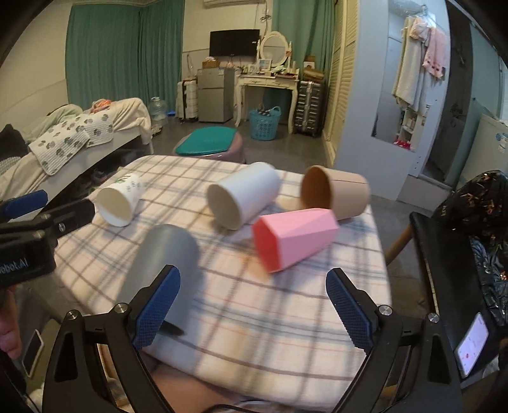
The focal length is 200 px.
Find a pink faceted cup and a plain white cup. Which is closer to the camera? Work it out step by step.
Pink faceted cup: at (295, 239), depth ≈ 19.7 cm
Plain white cup: at (242, 198), depth ≈ 24.1 cm
Comparison: 19.7 < 24.1
Closer: pink faceted cup
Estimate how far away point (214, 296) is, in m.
0.198
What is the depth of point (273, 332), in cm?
16.9
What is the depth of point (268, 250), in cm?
21.1
